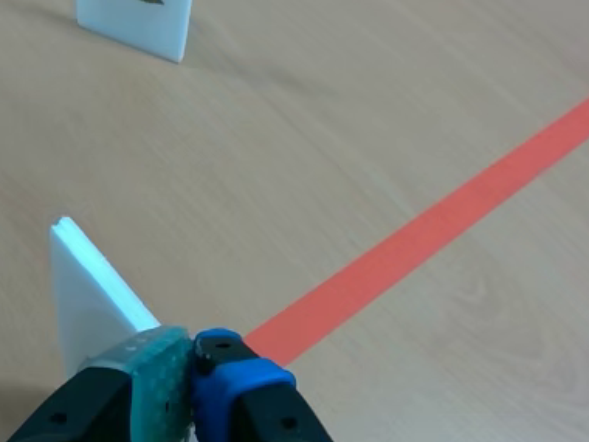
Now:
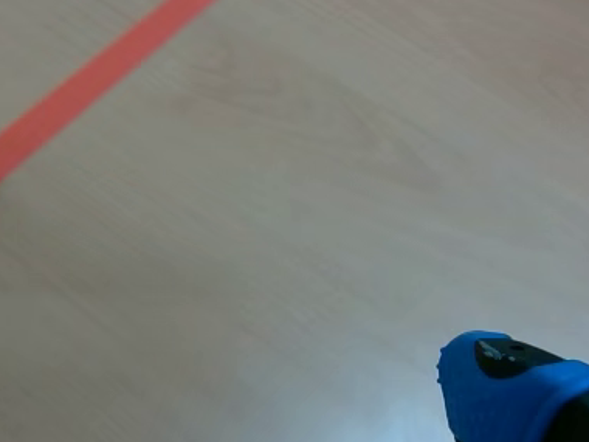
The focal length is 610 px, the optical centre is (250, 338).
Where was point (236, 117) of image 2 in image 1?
[495, 373]
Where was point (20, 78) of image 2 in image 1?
[273, 267]
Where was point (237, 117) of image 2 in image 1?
[497, 374]
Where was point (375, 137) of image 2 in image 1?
out of view
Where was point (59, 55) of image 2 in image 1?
[316, 248]
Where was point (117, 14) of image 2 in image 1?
[379, 213]
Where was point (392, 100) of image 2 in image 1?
out of view
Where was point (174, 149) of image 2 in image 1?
[427, 399]
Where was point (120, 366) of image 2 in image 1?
out of view
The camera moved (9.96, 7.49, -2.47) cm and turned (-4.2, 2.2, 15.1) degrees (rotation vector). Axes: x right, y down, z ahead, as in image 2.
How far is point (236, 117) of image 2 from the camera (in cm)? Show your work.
Match in image 1: (495, 373)
Lens distortion: small
With the camera's turn undone = (495, 373) rotated by (4.2, -2.2, -15.1) degrees = (464, 267)
Shift in x = 464 - 236 = 228 px
Pixels from centre = 464 - 250 = 214 px
Depth = (focal length × move right - pixels from centre × move ahead) / shift = (610 × 9.96 - 214 × (-2.47)) / 228 = (6075.6 - (-528.58)) / 228 = 6604.18 / 228 = 29.0 cm
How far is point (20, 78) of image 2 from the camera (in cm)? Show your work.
Match in image 1: (273, 267)
Lens distortion: small
With the camera's turn undone = (273, 267) rotated by (4.2, -2.2, -15.1) degrees = (225, 221)
Shift in x = 225 - 20 = 205 px
Pixels from centre = 225 - 250 = -25 px
Depth = (focal length × move right - pixels from centre × move ahead) / shift = (610 × 9.96 - (-25) × (-2.47)) / 205 = (6075.6 - 61.75) / 205 = 6013.85 / 205 = 29.3 cm
